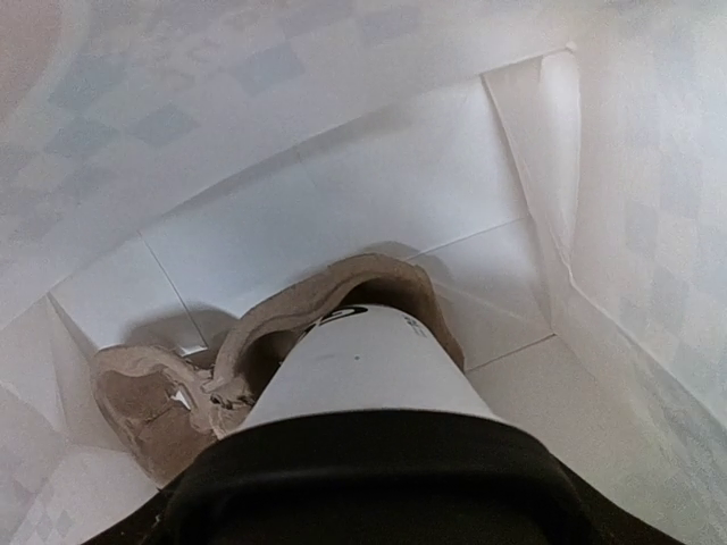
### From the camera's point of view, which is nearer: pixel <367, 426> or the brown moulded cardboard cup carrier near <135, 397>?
pixel <367, 426>

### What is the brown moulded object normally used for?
Carrying drinks

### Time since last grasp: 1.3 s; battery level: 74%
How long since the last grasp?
The last grasp was 1.3 s ago.

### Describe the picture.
A white cup with a black lid sits in a brown moulded carrier inside a pale bag with a faint checked pattern.

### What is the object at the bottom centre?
White cup with a black lid

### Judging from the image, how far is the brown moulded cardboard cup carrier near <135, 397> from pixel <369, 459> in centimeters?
28 centimeters

